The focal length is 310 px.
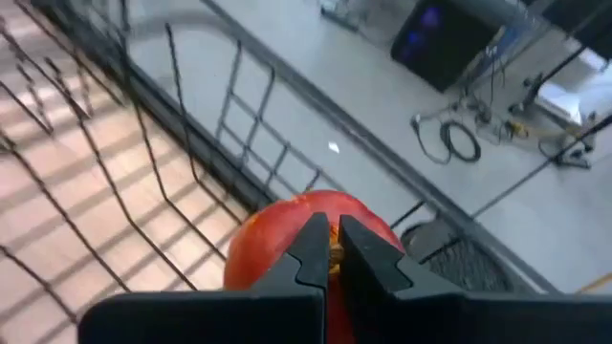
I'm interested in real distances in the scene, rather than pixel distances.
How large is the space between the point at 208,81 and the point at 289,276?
1.521 m

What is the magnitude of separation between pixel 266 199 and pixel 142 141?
113mm

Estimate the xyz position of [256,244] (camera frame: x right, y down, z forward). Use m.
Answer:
(-0.018, 0.025, 0.111)

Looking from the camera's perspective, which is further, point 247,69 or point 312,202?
point 247,69

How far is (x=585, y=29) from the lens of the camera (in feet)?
7.197

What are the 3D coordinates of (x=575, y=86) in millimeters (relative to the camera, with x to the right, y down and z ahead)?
(2172, -716, 2489)

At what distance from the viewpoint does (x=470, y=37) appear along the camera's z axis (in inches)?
73.15

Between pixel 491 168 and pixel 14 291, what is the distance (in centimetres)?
208.8

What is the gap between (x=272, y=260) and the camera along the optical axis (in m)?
0.104

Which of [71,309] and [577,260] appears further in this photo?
[577,260]

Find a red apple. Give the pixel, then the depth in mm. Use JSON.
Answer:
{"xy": [266, 241], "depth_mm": 110}

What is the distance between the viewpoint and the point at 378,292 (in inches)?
2.53

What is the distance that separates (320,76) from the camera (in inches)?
70.32

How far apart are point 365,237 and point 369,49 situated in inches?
89.34

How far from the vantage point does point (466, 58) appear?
193.6cm

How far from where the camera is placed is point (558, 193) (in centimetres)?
187.7

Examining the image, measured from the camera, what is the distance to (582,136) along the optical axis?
214.5 centimetres

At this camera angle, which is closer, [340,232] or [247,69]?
[340,232]

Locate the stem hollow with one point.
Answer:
(333, 257)
